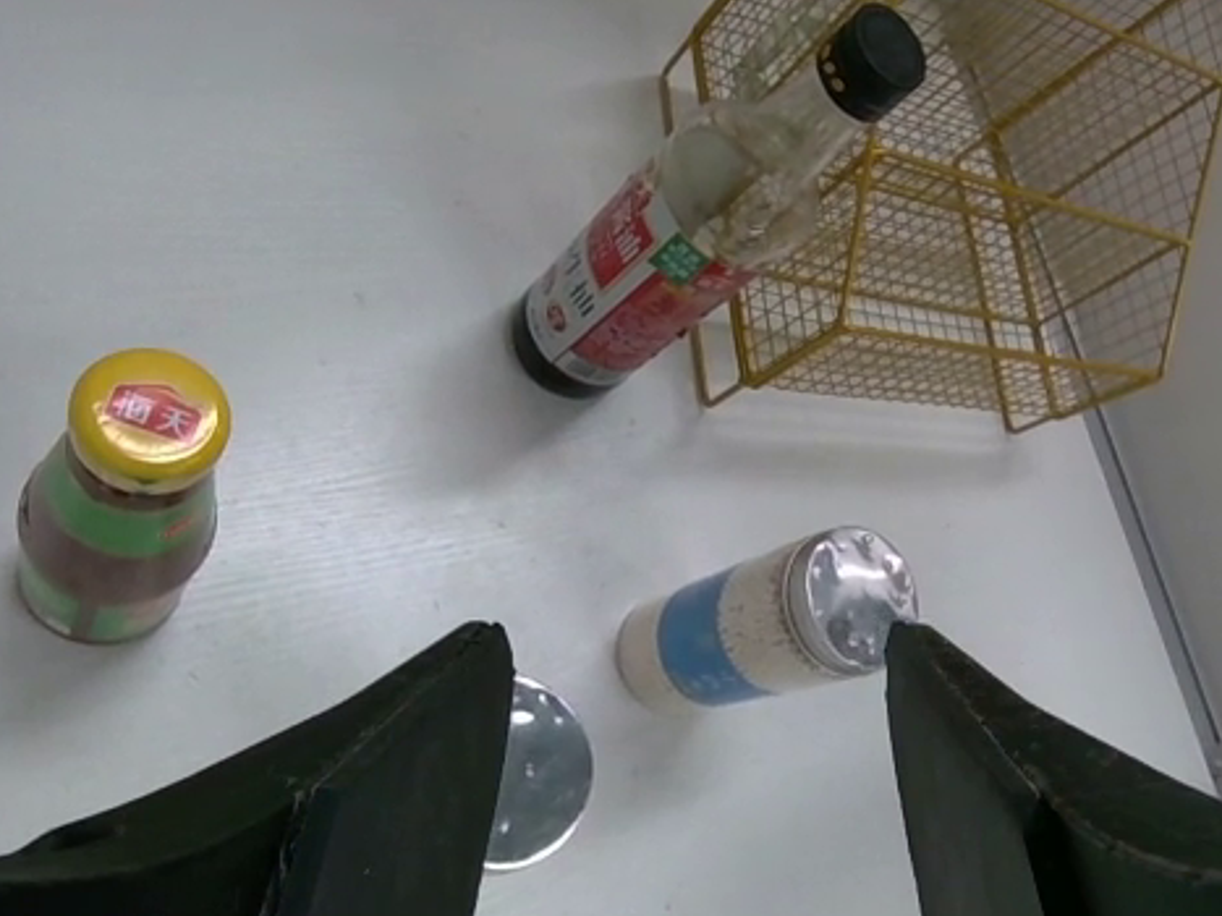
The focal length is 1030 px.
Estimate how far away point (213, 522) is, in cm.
30.6
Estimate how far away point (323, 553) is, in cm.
43.1
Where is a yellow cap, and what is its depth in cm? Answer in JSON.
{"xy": [145, 409], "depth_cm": 23.3}
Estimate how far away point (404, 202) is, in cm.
49.3
